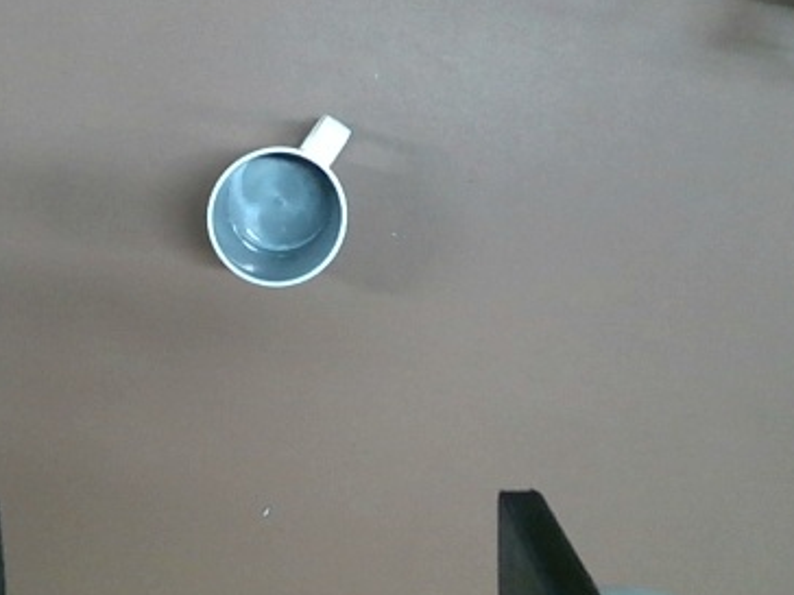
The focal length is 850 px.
**Question:** Tell me the distance from the camera to the cup at pixel column 275, row 208.
A: 950 millimetres
B: 573 millimetres
**Answer:** B: 573 millimetres

**Question:** After going 170 millimetres forward, am I still short of the handle at pixel column 330, row 131?
A: No
B: Yes
**Answer:** B: Yes

**Question:** What's the left-right and up-down distance between where the gripper is pointing and the handle at pixel column 330, row 131?
A: left 29 millimetres, up 59 millimetres
B: right 29 millimetres, up 59 millimetres
C: left 29 millimetres, down 59 millimetres
D: right 29 millimetres, down 59 millimetres
**Answer:** B: right 29 millimetres, up 59 millimetres

**Question:** Report the cup at pixel column 275, row 208's offset above or below the gripper's aim line in the tool frame. In mm, please.
**Answer:** up 6 millimetres

